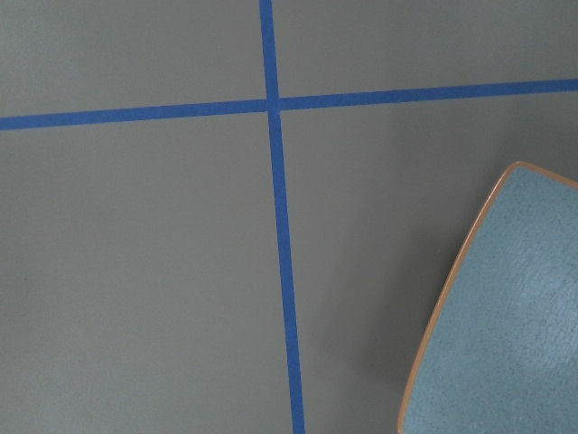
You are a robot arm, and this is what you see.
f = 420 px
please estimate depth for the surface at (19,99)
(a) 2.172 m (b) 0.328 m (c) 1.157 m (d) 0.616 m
b
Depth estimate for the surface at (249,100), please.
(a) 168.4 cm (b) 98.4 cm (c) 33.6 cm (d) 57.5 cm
c
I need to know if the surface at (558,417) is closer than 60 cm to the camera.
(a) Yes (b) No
a
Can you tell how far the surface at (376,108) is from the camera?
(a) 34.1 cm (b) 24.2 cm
a
